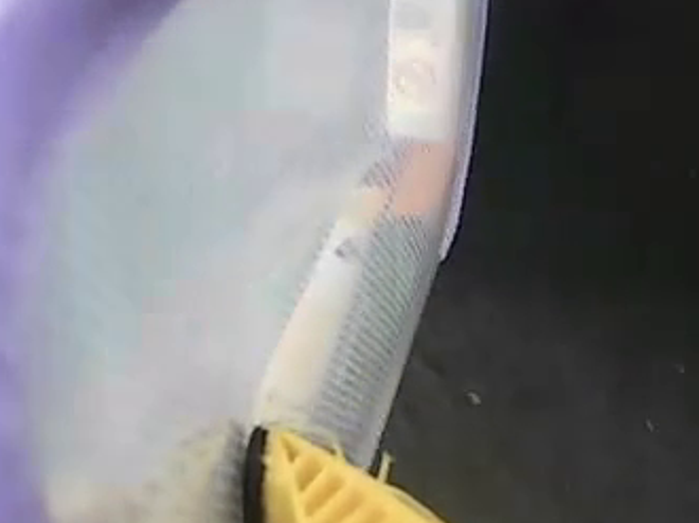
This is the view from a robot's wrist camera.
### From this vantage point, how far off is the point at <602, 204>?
257 mm

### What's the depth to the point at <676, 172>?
250 mm

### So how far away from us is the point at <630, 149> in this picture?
255 mm

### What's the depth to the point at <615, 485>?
256 mm

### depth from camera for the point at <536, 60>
264 mm

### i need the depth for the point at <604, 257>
257 mm

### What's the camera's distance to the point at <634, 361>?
254 mm

